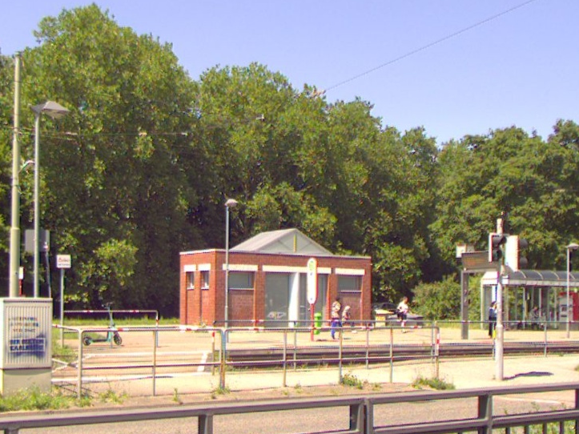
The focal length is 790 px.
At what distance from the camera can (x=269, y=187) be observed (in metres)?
71.7

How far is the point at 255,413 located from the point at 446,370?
7335 mm

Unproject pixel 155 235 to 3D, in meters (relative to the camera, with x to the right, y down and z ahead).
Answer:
(-10.36, 1.36, 60.16)

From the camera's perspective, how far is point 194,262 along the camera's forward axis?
33.5m

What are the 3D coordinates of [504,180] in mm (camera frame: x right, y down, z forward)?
(16184, -2541, 63007)

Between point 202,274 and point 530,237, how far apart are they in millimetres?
37818

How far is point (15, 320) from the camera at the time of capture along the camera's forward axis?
10947 mm

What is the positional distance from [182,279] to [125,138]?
82.0ft

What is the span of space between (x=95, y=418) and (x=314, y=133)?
61318 mm

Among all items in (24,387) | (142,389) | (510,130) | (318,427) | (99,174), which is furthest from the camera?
(510,130)

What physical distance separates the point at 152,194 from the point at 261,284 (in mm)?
27011

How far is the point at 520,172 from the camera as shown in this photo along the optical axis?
2484 inches

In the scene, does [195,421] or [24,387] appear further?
[24,387]

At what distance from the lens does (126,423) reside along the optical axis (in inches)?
384

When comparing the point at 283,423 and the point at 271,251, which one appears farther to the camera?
the point at 271,251

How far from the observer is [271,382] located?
13298 mm

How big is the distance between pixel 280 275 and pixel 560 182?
35.2 metres

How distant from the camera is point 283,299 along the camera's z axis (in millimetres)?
34615

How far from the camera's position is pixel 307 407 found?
457 inches

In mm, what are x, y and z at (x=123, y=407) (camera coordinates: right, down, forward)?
(-2399, 2656, 11075)

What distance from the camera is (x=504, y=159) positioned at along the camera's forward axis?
64.7 meters

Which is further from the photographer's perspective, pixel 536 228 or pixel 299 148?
pixel 299 148

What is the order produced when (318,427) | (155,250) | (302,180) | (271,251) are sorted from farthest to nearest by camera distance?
1. (302,180)
2. (155,250)
3. (271,251)
4. (318,427)
